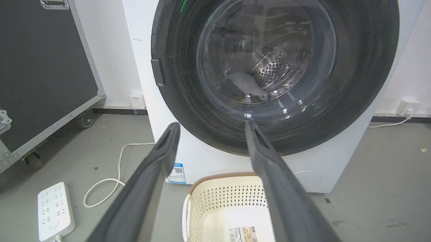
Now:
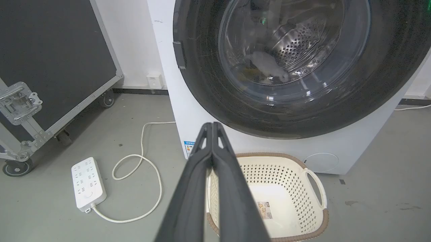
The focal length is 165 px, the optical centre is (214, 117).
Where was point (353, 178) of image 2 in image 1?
[337, 196]
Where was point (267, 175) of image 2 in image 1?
[252, 196]
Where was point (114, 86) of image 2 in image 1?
[95, 106]
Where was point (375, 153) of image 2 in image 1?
[357, 169]
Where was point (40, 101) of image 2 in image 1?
[9, 120]
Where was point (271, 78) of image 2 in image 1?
[249, 97]
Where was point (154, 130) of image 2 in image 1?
[134, 151]
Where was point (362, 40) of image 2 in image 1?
[331, 60]
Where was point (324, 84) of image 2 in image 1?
[300, 101]
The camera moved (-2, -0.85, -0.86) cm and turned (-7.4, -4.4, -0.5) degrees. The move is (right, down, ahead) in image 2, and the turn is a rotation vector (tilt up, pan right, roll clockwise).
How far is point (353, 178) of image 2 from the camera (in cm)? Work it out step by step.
Match in image 1: (337, 196)
Lens distortion: too large to triangulate
Depth ≈ 59.7 cm
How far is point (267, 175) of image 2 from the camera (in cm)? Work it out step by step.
Match in image 1: (252, 196)
Lens distortion: small
With the camera's turn undone = (252, 196) rotated by (7.4, 4.4, 0.5) degrees = (263, 173)
Parallax in x = 263 - 267 = -4 px, too small to triangulate
Depth ≈ 57.7 cm
